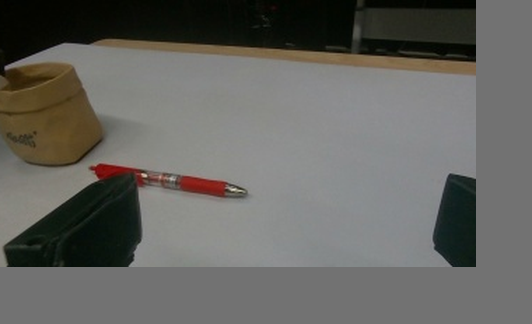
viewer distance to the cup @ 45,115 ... 0.255 meters.
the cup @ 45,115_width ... 0.081 meters.
